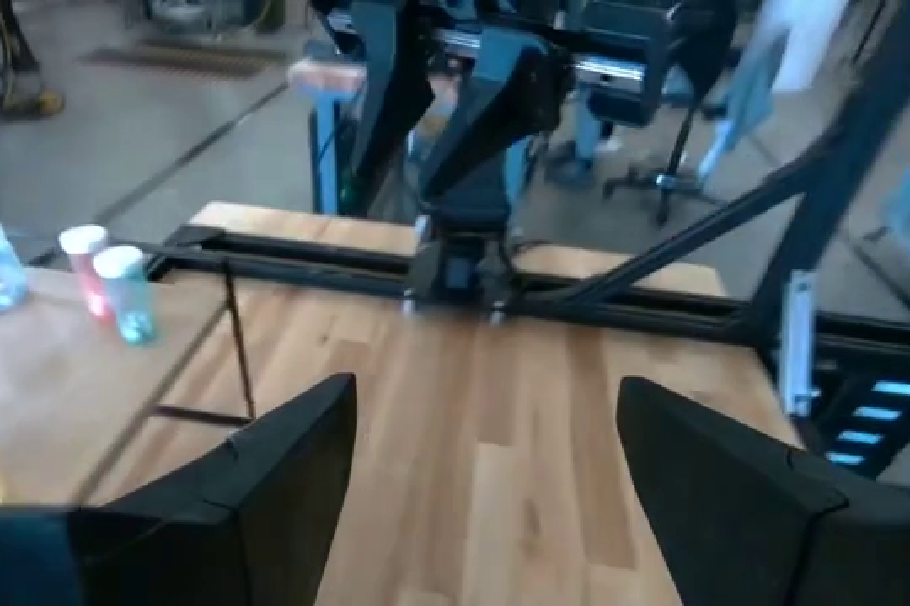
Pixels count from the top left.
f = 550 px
Q: How far sideways must you move the gripper to be aligned with the pink bottle?
A: left by 9.7 inches
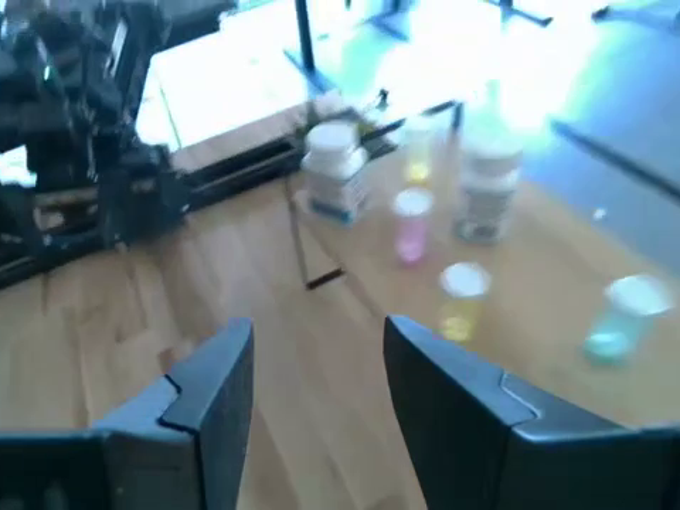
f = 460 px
Q: How far sideways must you move the gripper to be aligned with the pink bottle?
A: right by 3.4 inches
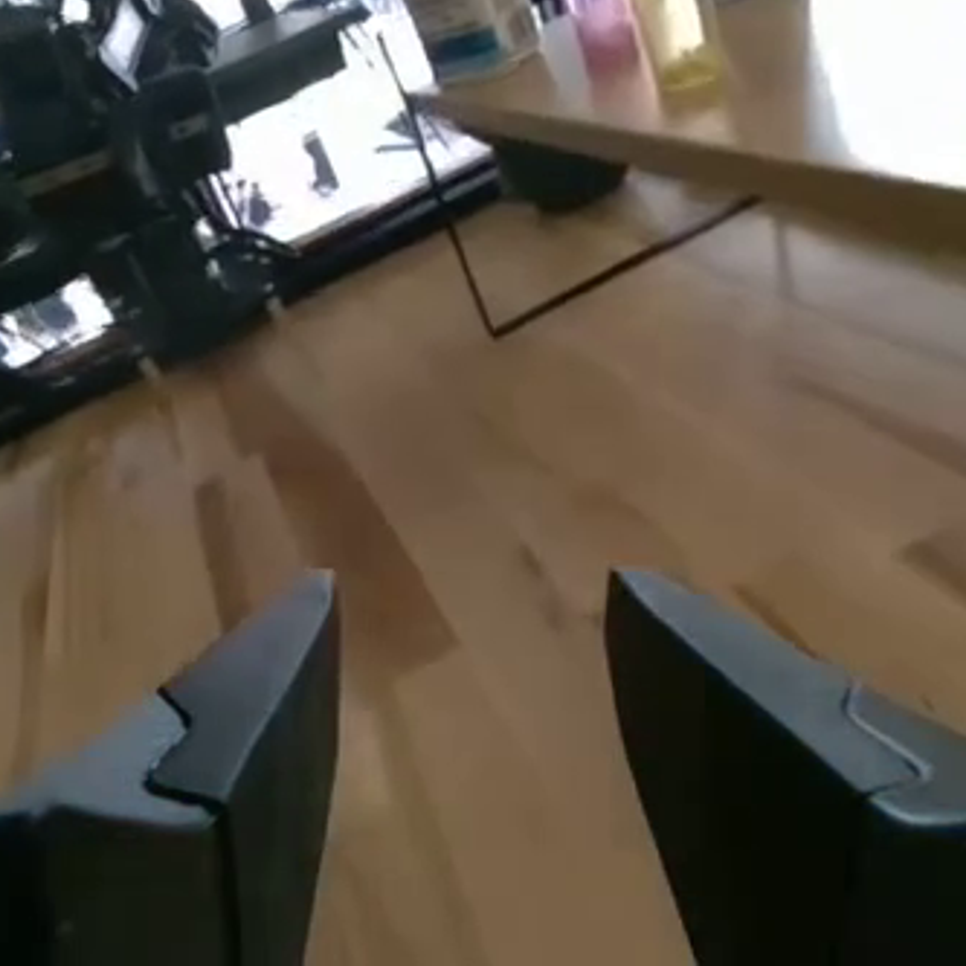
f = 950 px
Q: How far sideways must you move the gripper to be aligned with the pink bottle at (596, 10)?
A: right by 2.6 inches
